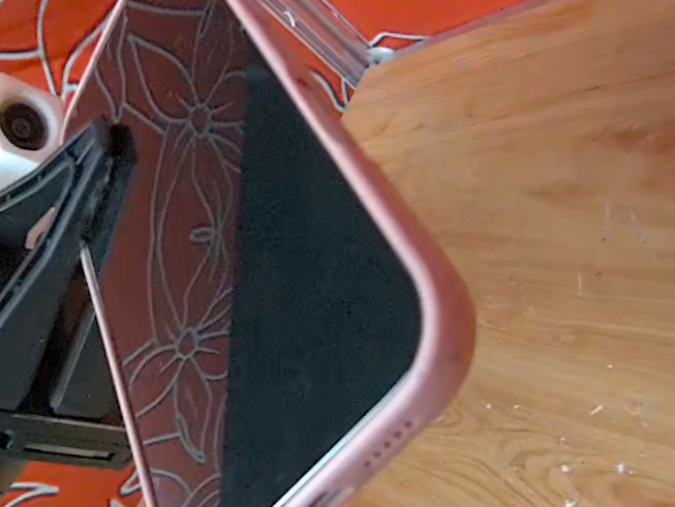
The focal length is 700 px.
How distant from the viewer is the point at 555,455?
1.240 ft

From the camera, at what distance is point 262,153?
132mm

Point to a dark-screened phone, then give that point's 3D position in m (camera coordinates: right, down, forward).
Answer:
[296, 280], at (-0.008, 0.005, 0.117)

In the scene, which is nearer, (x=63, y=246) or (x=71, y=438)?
(x=63, y=246)

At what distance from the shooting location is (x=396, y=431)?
0.098 m

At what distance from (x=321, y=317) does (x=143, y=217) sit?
7.0cm

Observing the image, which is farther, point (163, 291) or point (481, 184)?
point (481, 184)

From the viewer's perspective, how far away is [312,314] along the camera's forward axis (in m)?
0.112

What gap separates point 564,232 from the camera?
463 mm

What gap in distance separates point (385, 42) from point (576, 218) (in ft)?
1.380

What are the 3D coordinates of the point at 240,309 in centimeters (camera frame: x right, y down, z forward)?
(-1.9, 1.0, 12.7)

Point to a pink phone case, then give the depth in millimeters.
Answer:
(440, 355), 96 millimeters

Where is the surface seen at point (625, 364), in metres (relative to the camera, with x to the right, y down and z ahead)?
(0.138, 0.054, 0.381)

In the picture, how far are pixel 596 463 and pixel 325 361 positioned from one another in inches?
11.52

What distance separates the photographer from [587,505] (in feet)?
1.151

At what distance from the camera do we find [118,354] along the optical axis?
0.505 ft

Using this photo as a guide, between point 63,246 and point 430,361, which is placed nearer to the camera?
point 430,361

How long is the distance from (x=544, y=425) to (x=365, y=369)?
0.318 metres

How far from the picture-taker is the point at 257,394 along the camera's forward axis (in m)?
0.117
